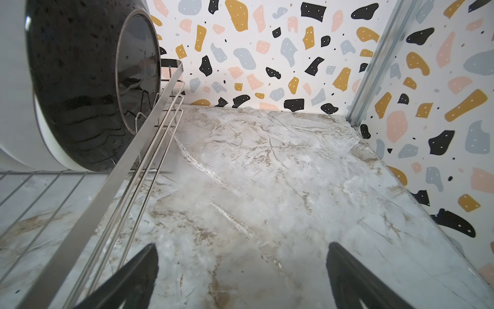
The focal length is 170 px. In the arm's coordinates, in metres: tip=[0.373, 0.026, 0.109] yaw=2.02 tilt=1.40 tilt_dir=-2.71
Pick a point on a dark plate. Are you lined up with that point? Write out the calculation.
Dark plate: pixel (88, 88)
Where the gripper would land if it went straight down: (234, 308)
Error right in the image ~ -0.130 m
Error up in the image ~ 0.103 m
Image right, in the arm's axes = (cos(yaw), sin(yaw)) = (cos(2.02), sin(2.02)) = (-0.434, 0.901)
Image up, in the arm's axes = (-sin(yaw), cos(yaw)) = (-0.901, -0.434)
Move = error right * image right + error up * image up = -0.130 * (-0.434, 0.901) + 0.103 * (-0.901, -0.434) = (-0.036, -0.162) m
Goal = tip + move = (0.373, 0.026) + (-0.036, -0.162) = (0.337, -0.136) m
Distance to move = sqrt((-0.036)**2 + (-0.162)**2) = 0.166 m
Lined up (within 0.02 m)? 0.166 >= 0.02, so no
